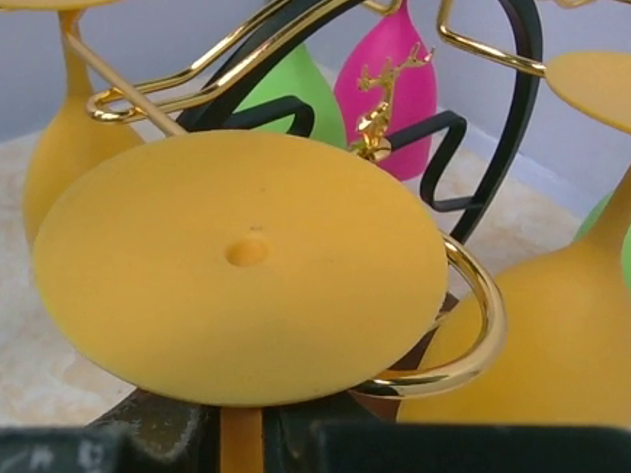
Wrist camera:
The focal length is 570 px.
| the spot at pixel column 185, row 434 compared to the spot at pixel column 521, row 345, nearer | the spot at pixel column 185, row 434 |
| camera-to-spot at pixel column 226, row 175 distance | 12.0 cm |
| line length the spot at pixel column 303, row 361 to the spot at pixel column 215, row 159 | 5.5 cm |
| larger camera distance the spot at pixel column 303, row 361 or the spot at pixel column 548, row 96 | the spot at pixel column 548, row 96 |
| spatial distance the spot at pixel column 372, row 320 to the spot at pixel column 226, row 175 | 4.7 cm |
